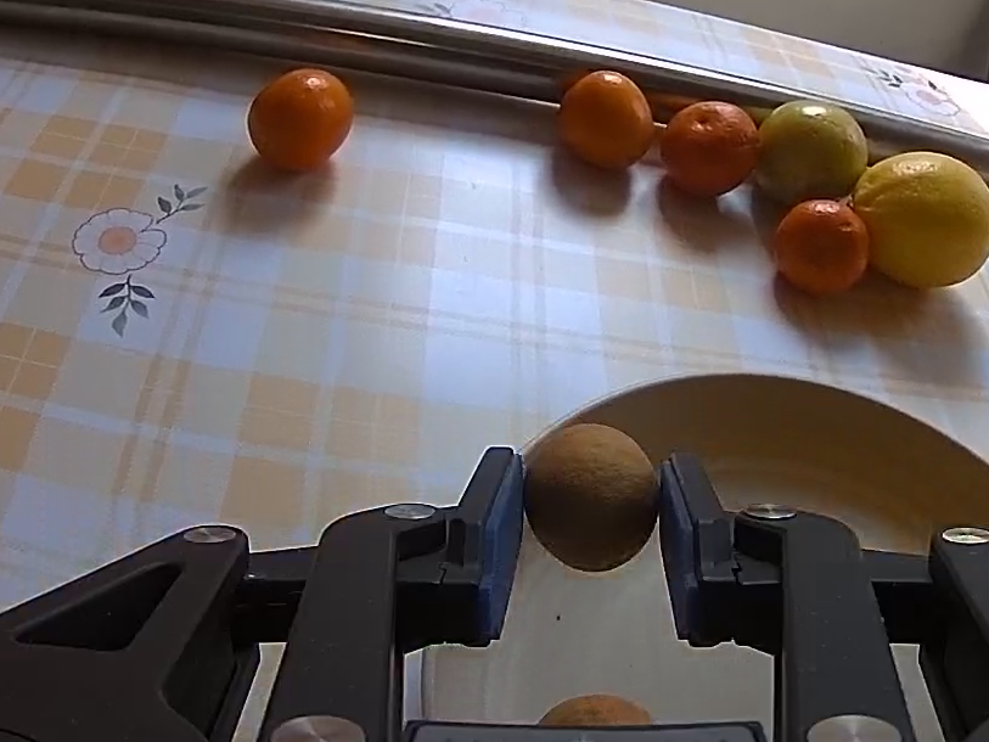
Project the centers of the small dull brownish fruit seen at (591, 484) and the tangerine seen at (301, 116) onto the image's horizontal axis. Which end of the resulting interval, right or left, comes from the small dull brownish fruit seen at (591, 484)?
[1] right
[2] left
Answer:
[1]
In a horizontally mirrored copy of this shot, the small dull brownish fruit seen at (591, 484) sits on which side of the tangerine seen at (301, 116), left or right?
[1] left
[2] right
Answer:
[1]
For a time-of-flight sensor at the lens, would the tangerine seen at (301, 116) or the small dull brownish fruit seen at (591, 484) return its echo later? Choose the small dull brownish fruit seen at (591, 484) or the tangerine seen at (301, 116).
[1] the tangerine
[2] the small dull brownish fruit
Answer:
[1]
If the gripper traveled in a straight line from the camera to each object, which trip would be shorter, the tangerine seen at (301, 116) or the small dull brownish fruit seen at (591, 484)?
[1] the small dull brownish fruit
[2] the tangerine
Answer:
[1]
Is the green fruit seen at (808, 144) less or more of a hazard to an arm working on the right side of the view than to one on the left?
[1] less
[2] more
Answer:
[2]
